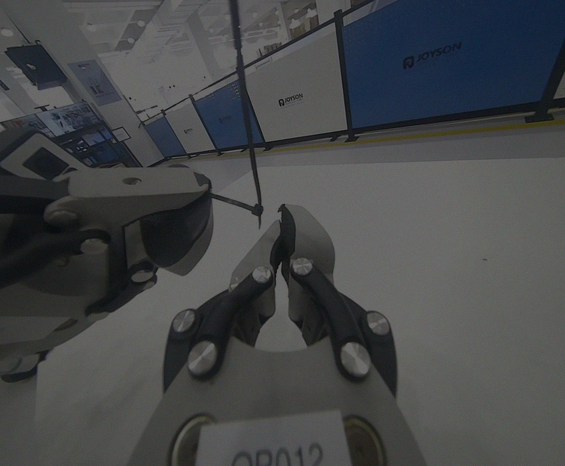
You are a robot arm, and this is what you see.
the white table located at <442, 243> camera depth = 0.23 meters
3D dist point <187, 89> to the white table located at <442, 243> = 7.19 meters
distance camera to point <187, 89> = 5.57 meters
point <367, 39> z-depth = 1.74 meters
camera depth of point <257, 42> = 4.96 meters
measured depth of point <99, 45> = 4.67 meters
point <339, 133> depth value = 2.41 meters
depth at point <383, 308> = 0.19 meters
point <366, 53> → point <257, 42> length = 4.59 meters
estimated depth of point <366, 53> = 1.80 meters
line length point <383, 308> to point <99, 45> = 7.73 meters
